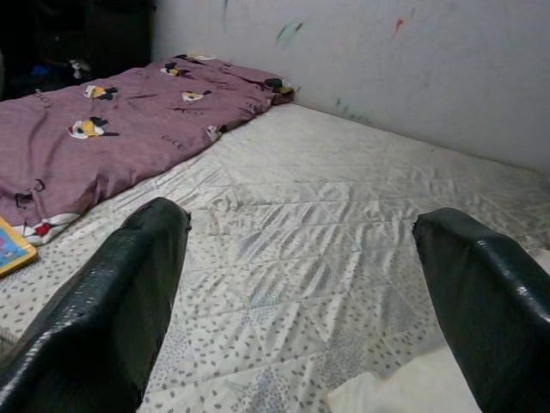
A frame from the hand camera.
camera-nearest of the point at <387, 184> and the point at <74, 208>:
The point at <74, 208>
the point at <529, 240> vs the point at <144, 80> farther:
The point at <144, 80>
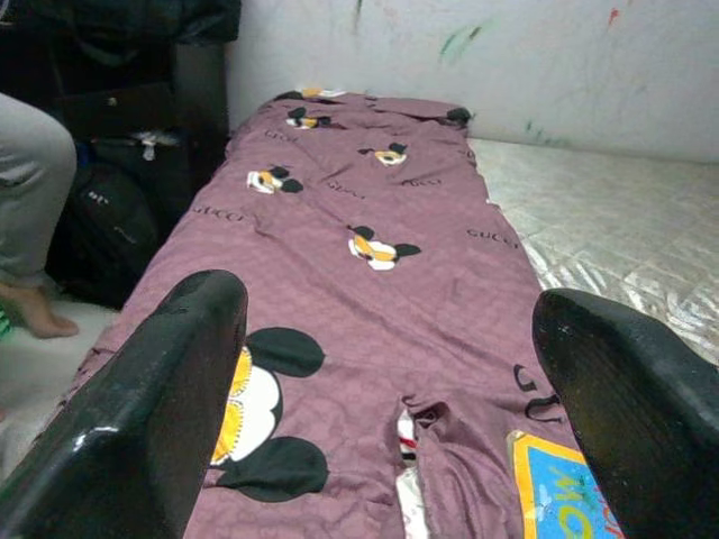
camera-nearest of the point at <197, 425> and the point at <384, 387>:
The point at <197, 425>
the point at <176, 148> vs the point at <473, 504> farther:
The point at <176, 148>
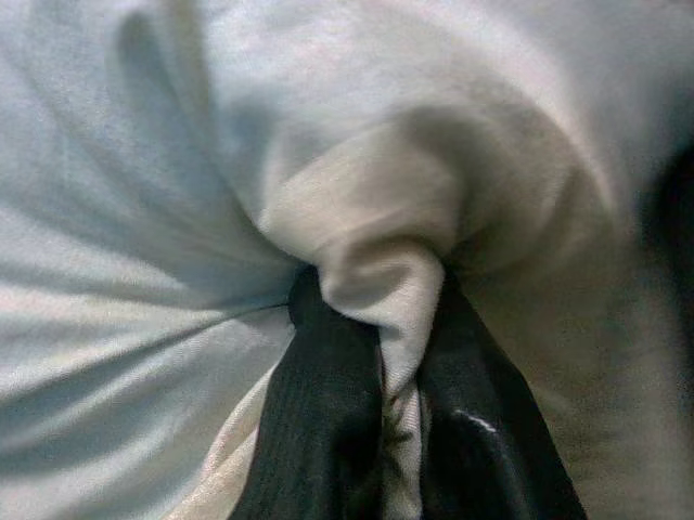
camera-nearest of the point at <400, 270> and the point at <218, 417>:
The point at <400, 270>
